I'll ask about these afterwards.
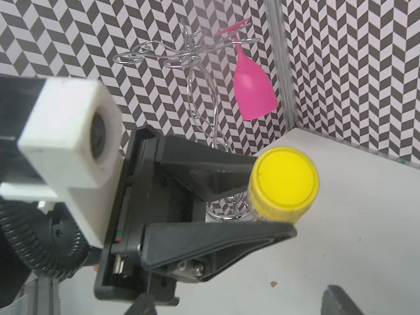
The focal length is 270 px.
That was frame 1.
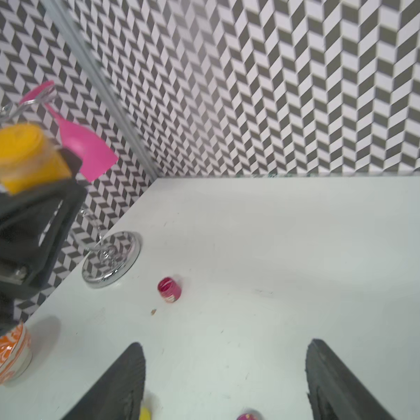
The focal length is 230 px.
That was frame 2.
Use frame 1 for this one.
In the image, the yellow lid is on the right.
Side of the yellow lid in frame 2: left.
